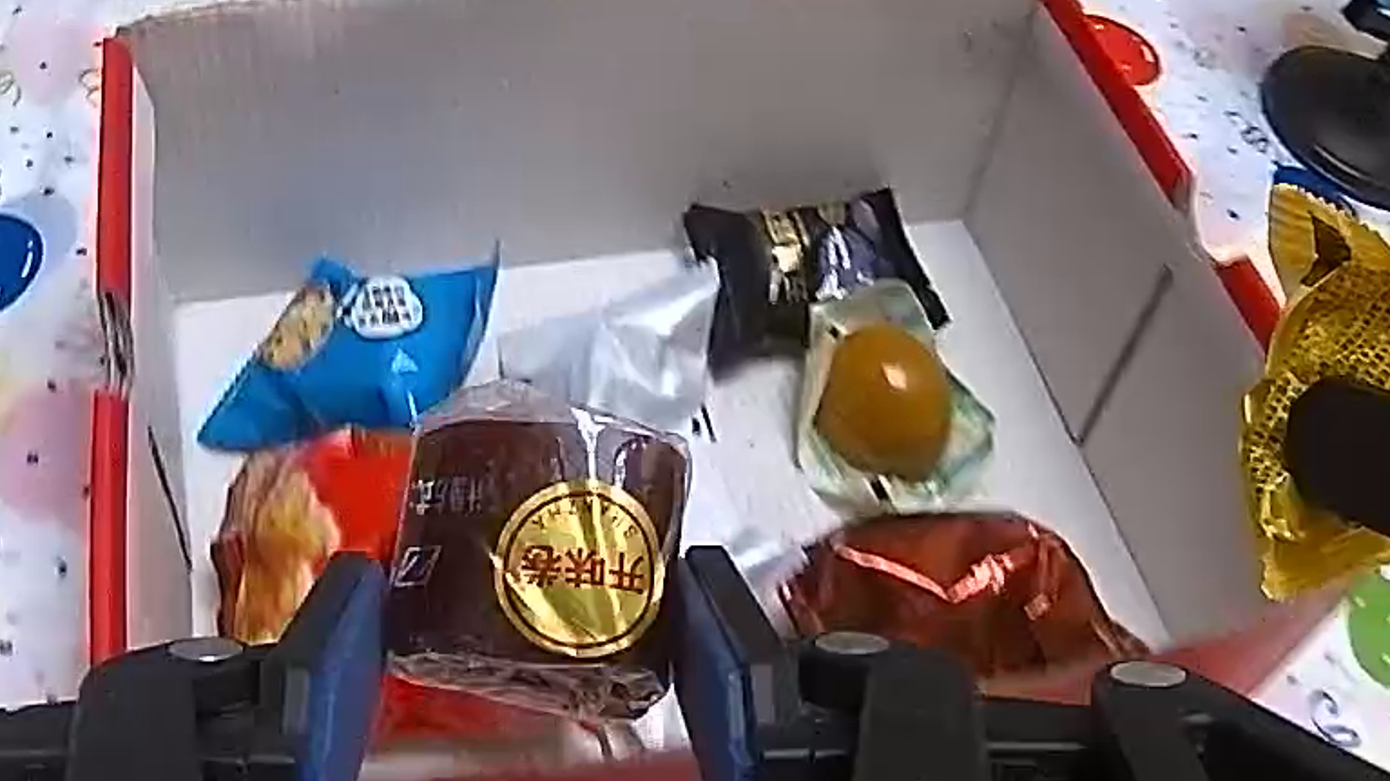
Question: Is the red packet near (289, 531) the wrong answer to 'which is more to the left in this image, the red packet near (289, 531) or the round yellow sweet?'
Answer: no

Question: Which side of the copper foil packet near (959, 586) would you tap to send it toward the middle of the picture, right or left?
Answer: right

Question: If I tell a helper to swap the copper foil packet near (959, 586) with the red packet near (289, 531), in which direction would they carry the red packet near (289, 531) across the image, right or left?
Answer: right

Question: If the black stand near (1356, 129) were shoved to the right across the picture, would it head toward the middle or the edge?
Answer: the edge

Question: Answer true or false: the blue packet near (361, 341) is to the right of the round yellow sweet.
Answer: false

